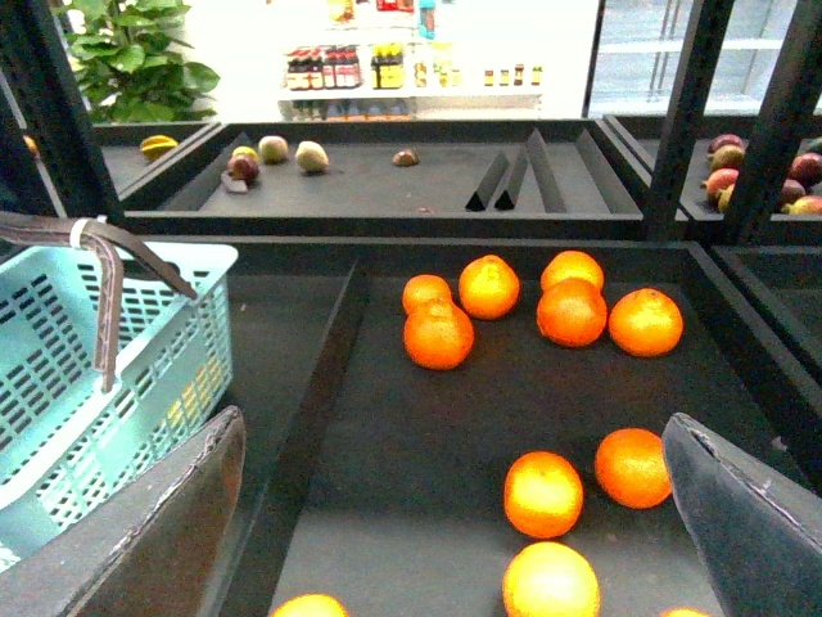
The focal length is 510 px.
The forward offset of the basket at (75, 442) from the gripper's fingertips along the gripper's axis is 0.200 metres.
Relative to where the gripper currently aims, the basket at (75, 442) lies 0.258 metres left and 0.200 metres down.
